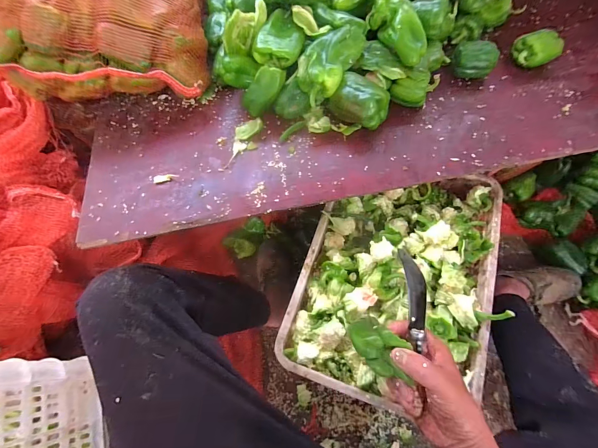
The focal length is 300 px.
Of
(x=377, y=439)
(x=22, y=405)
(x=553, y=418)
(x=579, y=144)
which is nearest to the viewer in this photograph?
(x=553, y=418)

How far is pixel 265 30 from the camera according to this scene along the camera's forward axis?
2.078 ft

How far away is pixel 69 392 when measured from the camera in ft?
1.906

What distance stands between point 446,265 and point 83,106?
1018mm

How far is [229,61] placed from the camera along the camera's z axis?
61.8 cm

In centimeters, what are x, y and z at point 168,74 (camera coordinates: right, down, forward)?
(-28.5, -32.7, 65.0)

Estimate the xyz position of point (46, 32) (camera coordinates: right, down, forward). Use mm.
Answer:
(-470, -357, 553)

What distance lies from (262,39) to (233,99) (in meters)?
0.153

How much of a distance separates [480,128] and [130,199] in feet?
2.471

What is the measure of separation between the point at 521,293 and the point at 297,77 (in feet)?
2.413

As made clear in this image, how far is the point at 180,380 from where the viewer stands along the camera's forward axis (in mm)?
395

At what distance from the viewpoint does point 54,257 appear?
2.276 ft

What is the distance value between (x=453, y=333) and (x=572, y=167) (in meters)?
0.720

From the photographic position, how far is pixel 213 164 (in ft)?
2.095

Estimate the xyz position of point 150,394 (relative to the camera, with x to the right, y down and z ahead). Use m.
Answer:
(-0.192, 0.221, 0.385)

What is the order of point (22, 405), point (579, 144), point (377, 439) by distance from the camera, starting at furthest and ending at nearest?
point (377, 439), point (579, 144), point (22, 405)

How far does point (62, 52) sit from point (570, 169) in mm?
1295

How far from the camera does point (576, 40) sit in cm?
72.2

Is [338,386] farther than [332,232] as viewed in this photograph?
No

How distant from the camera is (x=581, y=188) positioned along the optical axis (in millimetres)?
861

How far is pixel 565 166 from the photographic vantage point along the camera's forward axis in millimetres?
873

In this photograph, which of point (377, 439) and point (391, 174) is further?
point (377, 439)
